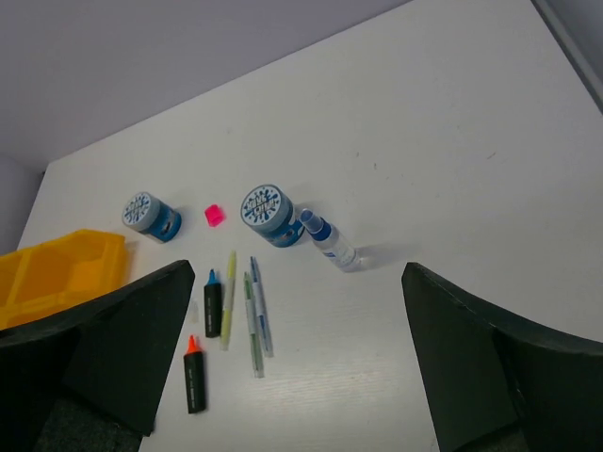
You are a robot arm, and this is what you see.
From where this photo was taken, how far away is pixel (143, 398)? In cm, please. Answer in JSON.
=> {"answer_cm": 10.9}
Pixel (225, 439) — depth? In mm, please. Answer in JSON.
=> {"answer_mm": 437}
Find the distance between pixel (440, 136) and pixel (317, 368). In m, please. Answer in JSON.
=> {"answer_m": 0.339}
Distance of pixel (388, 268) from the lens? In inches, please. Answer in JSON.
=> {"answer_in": 17.5}
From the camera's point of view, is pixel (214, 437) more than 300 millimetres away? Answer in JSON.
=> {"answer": true}
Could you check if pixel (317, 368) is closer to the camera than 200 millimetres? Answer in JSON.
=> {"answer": false}
